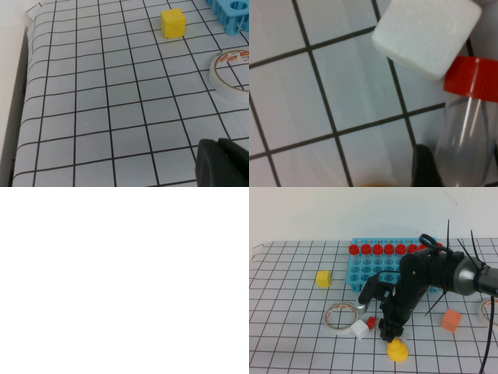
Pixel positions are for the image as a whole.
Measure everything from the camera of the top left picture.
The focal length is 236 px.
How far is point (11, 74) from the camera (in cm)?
51.7
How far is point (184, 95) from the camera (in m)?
0.351
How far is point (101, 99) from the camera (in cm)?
36.4
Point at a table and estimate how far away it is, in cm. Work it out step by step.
Position in the image: (117, 98)
Edge pixels: (26, 93), (218, 93)
Apparent span = 218 - 26 = 192 px
True span: about 30.1 cm
Depth = focal length * true span / apparent span = 236 * 30.1 / 192 = 37.0 cm
